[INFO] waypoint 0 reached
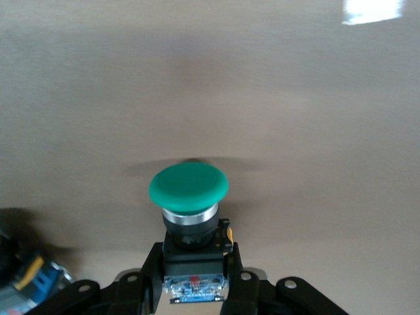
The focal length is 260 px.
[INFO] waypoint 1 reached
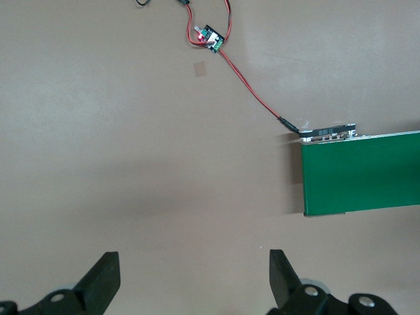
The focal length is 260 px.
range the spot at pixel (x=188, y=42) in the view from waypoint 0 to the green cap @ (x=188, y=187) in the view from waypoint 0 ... 6.9 centimeters
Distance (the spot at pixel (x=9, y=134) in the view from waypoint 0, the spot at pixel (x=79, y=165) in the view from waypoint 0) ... 3.8 centimeters
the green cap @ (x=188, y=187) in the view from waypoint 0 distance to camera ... 12.2 centimeters
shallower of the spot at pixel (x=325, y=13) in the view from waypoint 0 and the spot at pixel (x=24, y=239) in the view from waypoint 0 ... the spot at pixel (x=325, y=13) in the view from waypoint 0
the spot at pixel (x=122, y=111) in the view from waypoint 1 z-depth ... 56.4 centimeters
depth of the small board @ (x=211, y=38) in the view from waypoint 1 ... 51.3 centimeters
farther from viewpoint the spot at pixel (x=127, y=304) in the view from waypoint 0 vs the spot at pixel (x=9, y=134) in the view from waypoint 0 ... the spot at pixel (x=9, y=134) in the view from waypoint 0
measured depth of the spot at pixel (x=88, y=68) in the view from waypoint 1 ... 54.7 centimeters
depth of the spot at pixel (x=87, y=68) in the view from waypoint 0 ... 12.2 centimeters
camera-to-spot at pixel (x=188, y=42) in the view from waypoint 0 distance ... 11.9 centimeters
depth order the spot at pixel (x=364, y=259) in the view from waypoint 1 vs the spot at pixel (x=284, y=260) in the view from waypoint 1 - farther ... the spot at pixel (x=364, y=259) in the view from waypoint 1
